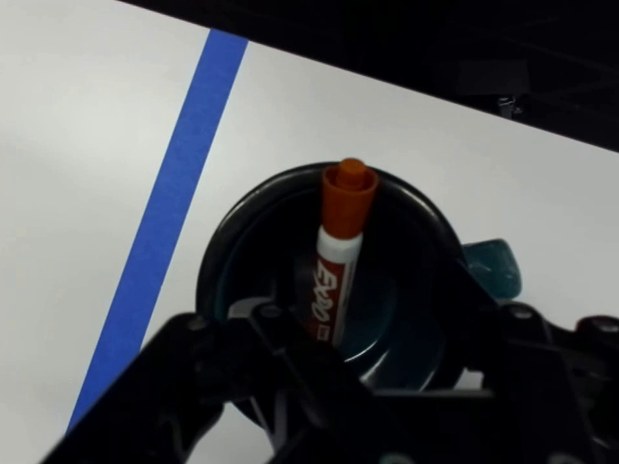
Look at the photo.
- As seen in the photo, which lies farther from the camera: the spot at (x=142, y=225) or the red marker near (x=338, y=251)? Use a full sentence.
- Out of the spot at (x=142, y=225) and the red marker near (x=338, y=251), the one further from the camera is the spot at (x=142, y=225).
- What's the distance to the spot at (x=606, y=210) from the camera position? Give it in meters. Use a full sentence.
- In camera coordinates, the spot at (x=606, y=210) has a depth of 0.276 meters.
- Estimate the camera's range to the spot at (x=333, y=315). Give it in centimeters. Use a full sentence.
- The spot at (x=333, y=315) lies at roughly 20.6 centimeters from the camera.
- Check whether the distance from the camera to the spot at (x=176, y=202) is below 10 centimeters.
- No.
